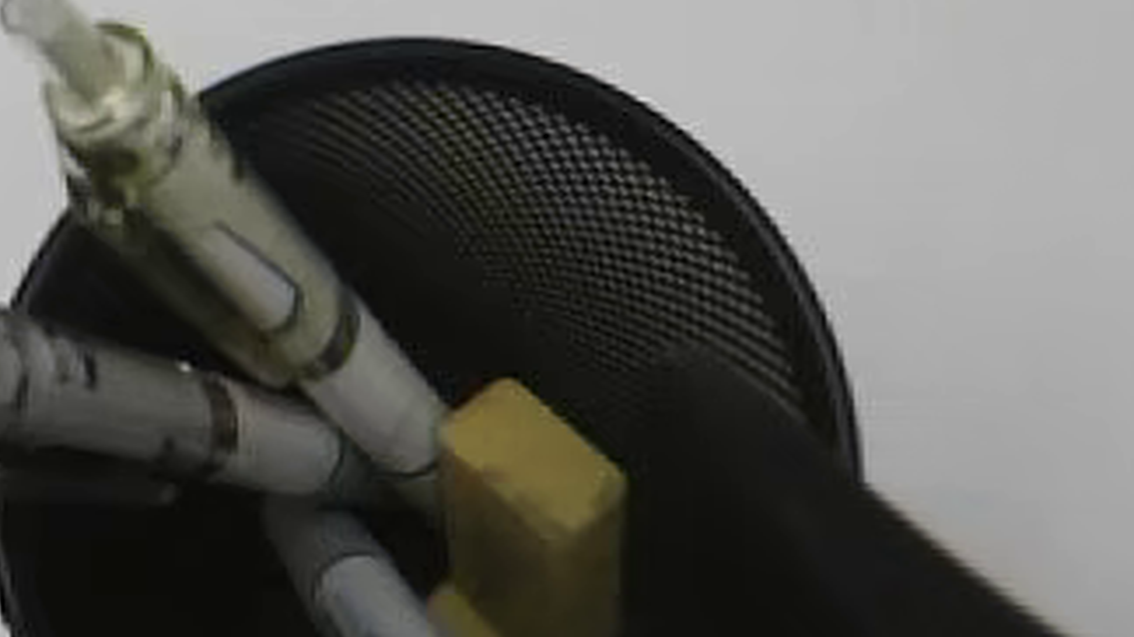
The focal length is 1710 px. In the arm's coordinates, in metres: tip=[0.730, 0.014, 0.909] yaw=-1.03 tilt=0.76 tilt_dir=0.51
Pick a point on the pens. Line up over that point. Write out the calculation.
Pens: pixel (208, 236)
Spot straight below the gripper: (277, 573)
Error right in the picture ≈ -0.007 m
Error up in the picture ≈ 0.027 m
Picture right, in the arm's axes = (cos(yaw), sin(yaw)) = (cos(-1.03), sin(-1.03)) = (0.515, -0.857)
Picture up, in the arm's axes = (-sin(yaw), cos(yaw)) = (0.857, 0.515)
Move = error right * picture right + error up * picture up = -0.007 * (0.515, -0.857) + 0.027 * (0.857, 0.515) = (0.020, 0.020) m
Goal = tip + move = (0.730, 0.014) + (0.020, 0.020) = (0.750, 0.034) m
Distance to move = sqrt(0.020^2 + 0.020^2) = 0.028 m
Already lined up (within 0.02 m)? 0.028 >= 0.02, so no
